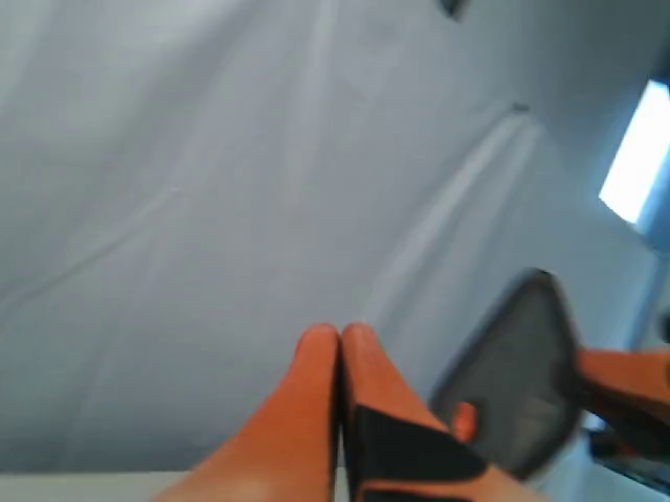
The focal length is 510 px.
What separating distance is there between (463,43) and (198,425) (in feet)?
2.956

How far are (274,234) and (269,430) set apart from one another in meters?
0.805

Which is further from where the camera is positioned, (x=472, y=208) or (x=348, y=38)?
(x=472, y=208)

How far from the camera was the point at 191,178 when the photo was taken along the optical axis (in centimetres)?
78.3

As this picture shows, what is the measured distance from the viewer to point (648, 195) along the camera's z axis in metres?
2.001

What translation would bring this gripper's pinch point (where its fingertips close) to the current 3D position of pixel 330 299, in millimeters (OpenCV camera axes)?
(-8, 105, 857)

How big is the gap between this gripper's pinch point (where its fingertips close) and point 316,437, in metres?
0.046

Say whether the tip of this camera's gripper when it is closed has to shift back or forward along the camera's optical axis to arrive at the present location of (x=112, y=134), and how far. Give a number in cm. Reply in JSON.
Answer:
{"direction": "forward", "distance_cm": 59.1}

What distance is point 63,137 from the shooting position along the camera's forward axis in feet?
2.223

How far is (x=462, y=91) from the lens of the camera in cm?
111.0

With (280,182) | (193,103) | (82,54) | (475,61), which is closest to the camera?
(82,54)

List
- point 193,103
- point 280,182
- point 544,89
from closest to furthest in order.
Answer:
point 193,103
point 280,182
point 544,89

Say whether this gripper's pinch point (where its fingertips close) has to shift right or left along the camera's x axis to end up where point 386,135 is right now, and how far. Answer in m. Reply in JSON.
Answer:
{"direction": "right", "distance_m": 0.100}

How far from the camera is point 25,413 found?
704mm

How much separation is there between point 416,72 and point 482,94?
0.221 metres

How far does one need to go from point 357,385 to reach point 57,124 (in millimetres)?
704

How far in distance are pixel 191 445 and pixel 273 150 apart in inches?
20.11

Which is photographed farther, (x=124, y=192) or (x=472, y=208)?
(x=472, y=208)

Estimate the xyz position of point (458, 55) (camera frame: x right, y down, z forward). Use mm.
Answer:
(260, -359, 1082)

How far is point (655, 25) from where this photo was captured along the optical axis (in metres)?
1.828

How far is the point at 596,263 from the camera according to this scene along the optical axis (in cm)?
155.9

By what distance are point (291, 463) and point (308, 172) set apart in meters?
0.835

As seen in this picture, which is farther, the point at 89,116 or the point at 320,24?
the point at 320,24

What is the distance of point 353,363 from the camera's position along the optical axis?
0.096 metres

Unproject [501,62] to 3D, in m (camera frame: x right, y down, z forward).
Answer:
(0.384, -0.378, 1.183)

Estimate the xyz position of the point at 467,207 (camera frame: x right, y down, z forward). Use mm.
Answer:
(305, -46, 1175)

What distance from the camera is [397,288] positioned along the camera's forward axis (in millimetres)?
1066
